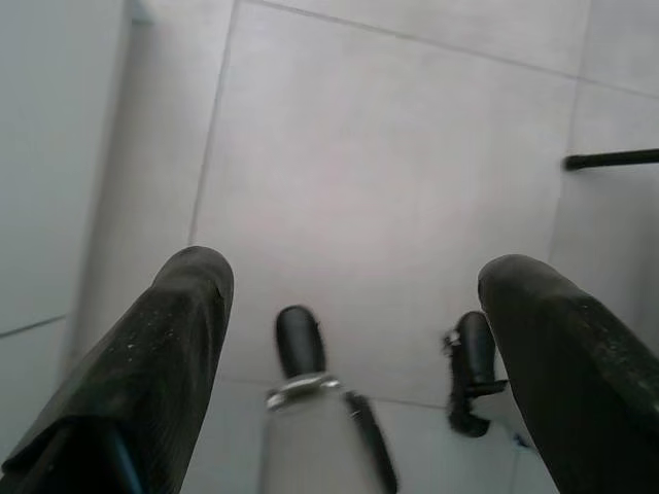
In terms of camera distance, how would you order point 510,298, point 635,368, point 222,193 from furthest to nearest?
point 222,193 → point 510,298 → point 635,368

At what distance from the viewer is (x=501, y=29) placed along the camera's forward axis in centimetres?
64.8

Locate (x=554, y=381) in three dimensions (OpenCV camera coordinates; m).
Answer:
(0.039, 0.024, 0.074)

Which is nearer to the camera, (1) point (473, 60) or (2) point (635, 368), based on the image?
(2) point (635, 368)

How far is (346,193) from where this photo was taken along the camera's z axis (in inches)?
25.31

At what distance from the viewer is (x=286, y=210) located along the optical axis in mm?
636

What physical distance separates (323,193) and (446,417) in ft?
1.332

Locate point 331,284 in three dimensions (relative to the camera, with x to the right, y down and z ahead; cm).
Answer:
(-0.3, 5.9, 64.6)

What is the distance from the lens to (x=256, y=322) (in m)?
0.638

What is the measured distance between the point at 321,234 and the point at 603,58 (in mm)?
530

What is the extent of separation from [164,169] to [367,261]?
0.335m

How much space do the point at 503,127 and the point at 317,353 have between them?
451 millimetres

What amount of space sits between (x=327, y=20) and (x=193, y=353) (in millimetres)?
664

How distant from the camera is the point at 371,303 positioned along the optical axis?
2.138ft

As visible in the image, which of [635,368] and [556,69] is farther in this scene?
[556,69]

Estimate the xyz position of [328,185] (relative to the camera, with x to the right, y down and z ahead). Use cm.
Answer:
(-0.6, -9.2, 64.0)

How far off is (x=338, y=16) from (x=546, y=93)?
1.140 feet

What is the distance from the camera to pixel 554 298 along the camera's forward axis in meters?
0.076

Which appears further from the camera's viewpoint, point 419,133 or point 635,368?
point 419,133

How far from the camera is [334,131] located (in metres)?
0.637

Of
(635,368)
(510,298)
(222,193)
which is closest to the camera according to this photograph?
(635,368)

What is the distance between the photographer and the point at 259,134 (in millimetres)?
629

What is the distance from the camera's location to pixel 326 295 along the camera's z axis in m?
0.646
